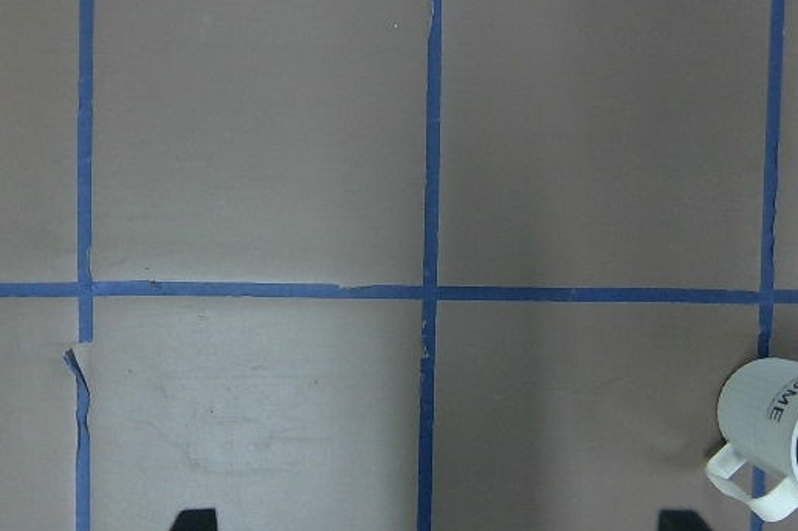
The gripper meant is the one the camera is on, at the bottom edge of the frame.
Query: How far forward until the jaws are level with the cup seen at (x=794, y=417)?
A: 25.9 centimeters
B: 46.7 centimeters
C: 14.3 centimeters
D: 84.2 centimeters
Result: A
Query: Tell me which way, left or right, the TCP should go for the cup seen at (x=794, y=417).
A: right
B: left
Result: A
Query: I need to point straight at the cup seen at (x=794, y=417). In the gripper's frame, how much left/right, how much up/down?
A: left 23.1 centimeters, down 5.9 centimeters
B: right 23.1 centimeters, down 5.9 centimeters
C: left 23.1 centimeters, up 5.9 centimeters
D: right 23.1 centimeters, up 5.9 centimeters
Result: B
